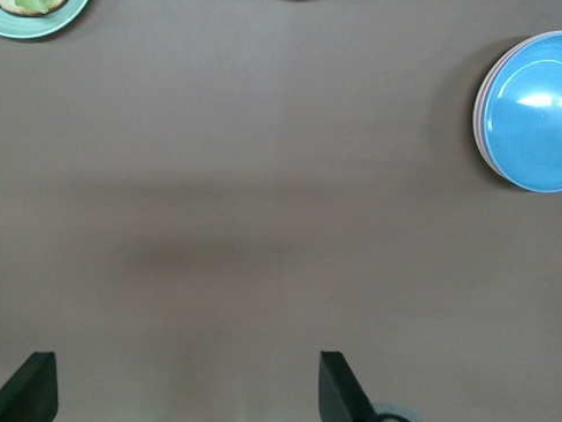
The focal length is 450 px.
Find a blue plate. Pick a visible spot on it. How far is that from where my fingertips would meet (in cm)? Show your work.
Where the fingertips would meet: pixel (189, 362), depth ≈ 16.4 cm
Blue plate: pixel (531, 114), depth ≈ 58.3 cm
Forward = object depth - fingertip depth = 58.3 - 16.4 = 41.9 cm
Right of the fingertips ≈ 42.6 cm
Down from the fingertips ≈ -16.7 cm
Total distance = sqrt(forward^2 + right^2 + down^2) = sqrt(41.9^2 + 42.6^2 + (-16.7)^2) = 62.0 cm
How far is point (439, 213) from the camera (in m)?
0.621
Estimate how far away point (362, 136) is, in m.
0.595
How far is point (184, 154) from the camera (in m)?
0.596
